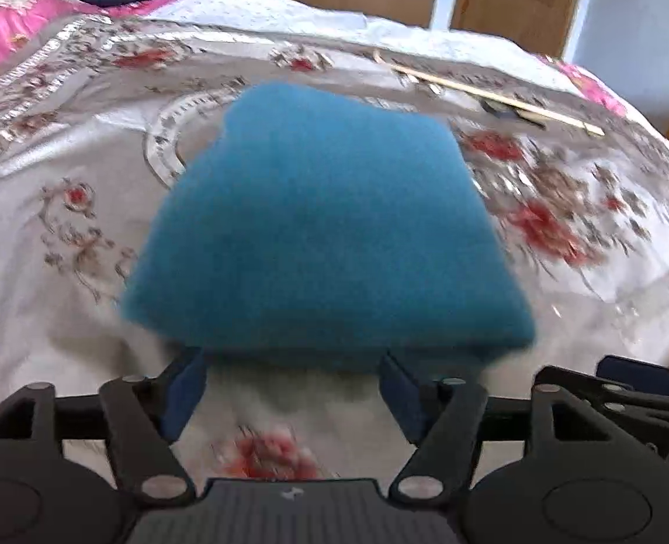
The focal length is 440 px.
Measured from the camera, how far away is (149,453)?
0.218 ft

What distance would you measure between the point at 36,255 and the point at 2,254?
0.034 m

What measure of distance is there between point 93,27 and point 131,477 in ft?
3.044

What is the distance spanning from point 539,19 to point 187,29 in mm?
2803

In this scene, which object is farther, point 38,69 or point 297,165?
point 38,69

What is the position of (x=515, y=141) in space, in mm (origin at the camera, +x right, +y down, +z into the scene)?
(256, -179, 555)

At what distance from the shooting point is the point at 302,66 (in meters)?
0.674

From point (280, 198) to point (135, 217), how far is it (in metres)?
0.135

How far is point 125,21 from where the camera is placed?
0.714 m

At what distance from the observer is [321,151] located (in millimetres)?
290

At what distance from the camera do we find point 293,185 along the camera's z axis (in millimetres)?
251

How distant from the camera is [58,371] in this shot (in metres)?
0.194

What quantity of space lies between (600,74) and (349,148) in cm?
297.1

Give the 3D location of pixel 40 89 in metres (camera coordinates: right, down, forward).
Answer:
(-0.419, -0.264, 0.482)

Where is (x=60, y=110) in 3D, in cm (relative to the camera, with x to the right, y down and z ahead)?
(-32.4, -19.3, 42.1)

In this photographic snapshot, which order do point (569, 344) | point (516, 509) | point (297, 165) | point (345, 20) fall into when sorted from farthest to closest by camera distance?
point (345, 20) → point (569, 344) → point (297, 165) → point (516, 509)

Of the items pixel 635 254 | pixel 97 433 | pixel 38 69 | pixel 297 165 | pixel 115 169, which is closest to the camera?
pixel 97 433

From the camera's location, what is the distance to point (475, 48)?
103.0 centimetres

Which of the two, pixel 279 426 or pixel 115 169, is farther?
pixel 115 169

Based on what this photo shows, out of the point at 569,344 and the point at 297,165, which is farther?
the point at 569,344

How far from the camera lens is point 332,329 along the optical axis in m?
0.212

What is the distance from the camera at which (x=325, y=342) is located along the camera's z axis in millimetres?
215

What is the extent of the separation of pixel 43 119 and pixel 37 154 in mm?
84
